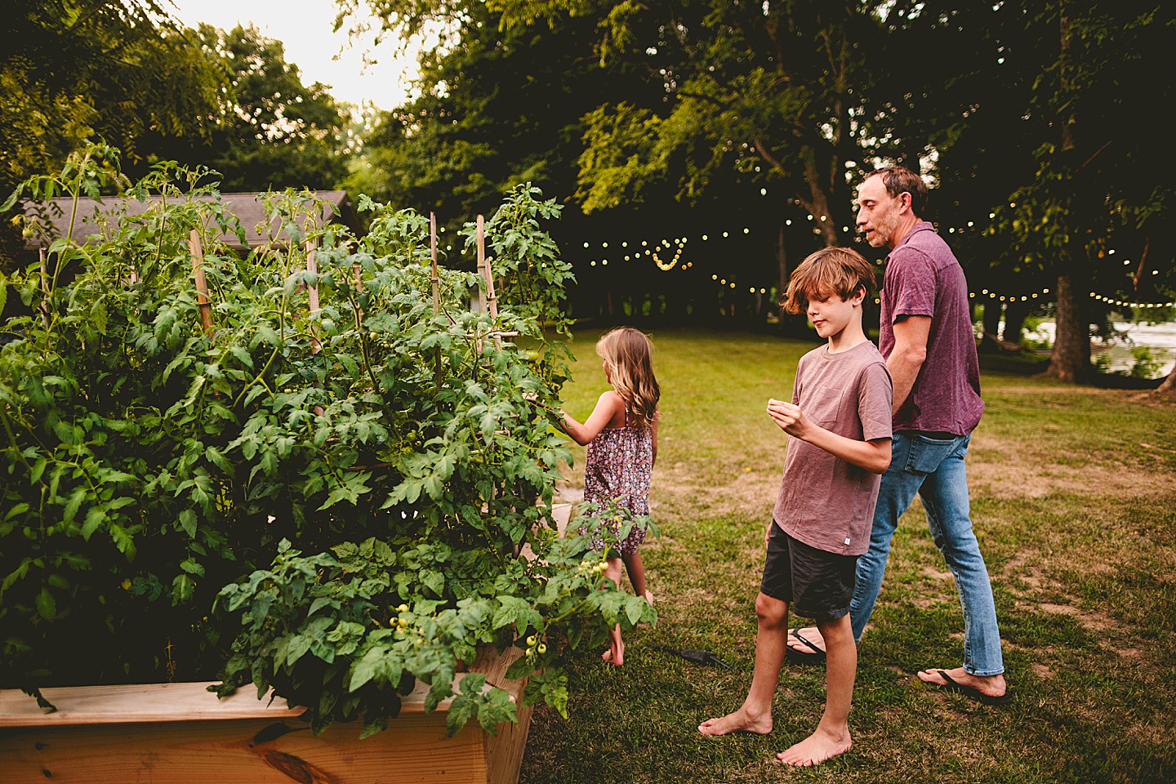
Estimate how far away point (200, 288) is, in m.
1.997
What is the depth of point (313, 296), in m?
2.027
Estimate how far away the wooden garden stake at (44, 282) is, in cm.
190.4
